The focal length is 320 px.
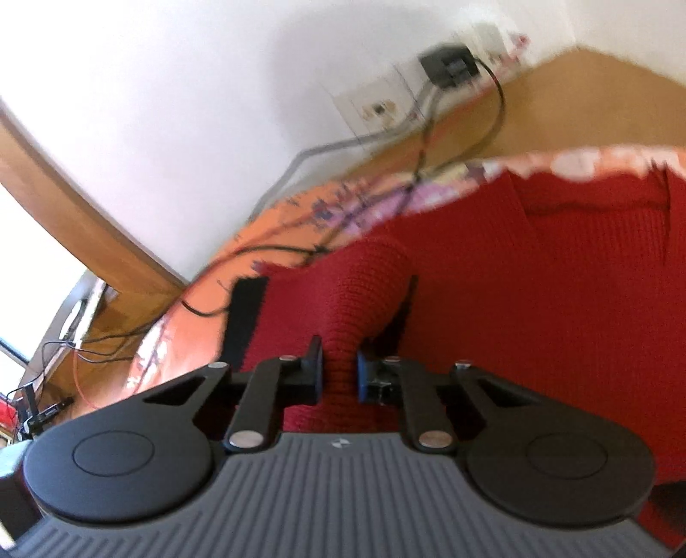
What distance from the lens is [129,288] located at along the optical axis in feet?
1.429

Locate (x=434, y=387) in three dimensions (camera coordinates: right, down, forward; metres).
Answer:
(0.024, 0.031, 0.078)

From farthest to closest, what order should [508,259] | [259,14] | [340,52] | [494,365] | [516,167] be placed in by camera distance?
1. [340,52]
2. [259,14]
3. [516,167]
4. [508,259]
5. [494,365]

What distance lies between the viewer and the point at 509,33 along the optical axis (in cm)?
26.7

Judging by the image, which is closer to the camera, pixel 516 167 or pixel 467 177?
pixel 516 167

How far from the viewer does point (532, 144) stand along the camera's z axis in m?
0.266

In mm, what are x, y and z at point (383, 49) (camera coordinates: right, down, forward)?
(50, -267, 325)

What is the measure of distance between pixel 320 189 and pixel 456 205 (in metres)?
0.182

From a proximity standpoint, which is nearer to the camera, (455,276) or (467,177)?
(455,276)

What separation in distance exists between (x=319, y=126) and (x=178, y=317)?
1.024ft

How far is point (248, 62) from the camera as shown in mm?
306

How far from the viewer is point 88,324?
419mm

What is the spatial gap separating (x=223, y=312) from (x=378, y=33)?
15.06 inches

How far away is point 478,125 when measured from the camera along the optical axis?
32.8 cm

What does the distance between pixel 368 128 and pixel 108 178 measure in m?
0.359

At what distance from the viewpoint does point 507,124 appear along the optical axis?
0.304 metres

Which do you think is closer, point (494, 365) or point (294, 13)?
point (494, 365)

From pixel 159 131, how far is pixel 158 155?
1.28 inches

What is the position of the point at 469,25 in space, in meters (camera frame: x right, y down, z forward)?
(0.166, -0.317, 0.306)

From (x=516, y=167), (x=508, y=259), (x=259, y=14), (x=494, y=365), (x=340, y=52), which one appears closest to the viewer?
(x=494, y=365)

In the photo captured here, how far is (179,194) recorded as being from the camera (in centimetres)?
38.7

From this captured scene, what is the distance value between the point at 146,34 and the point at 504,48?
1.394ft

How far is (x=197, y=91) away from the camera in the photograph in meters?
0.311
